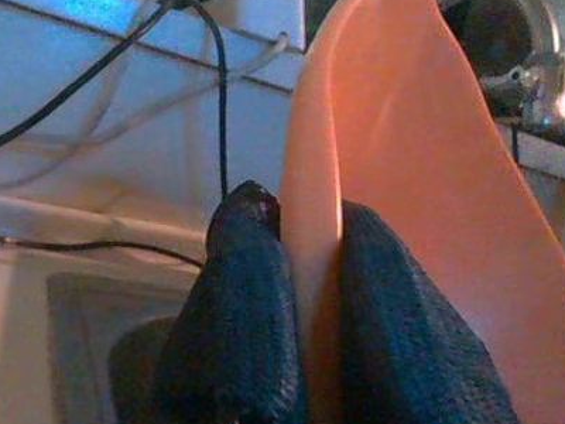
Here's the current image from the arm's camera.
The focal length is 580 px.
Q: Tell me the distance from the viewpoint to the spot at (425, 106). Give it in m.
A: 0.187 meters.
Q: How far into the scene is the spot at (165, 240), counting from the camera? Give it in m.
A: 0.570 meters.
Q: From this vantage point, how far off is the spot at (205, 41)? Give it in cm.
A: 51.3 centimeters.
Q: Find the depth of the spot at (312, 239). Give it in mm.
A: 79 millimeters.
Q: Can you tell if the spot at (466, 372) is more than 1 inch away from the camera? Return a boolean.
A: True
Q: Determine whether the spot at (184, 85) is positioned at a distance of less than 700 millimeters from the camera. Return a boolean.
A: True
